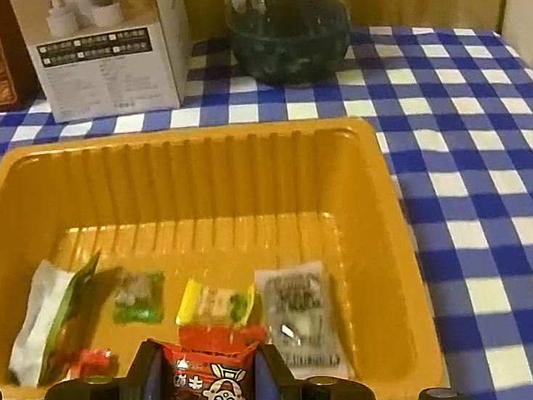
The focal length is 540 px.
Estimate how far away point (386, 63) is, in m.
0.540
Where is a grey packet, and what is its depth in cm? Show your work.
Location: (300, 314)
Edge pixels: (267, 332), (334, 316)
Size in pixels = √((334 − 267)² + (332 − 316)²) = 69 px
Real size ≈ 4.0 cm
Depth = focal length × real size ÷ size in pixels = 540 × 4.0 ÷ 69 = 31.3 cm
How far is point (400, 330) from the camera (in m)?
0.256
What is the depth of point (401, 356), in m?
0.250
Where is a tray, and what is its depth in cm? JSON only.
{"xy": [362, 169], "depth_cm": 33.6}
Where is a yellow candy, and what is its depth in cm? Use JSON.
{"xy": [213, 303], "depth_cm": 33.2}
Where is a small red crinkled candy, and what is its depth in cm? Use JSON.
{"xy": [210, 379], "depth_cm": 13.0}
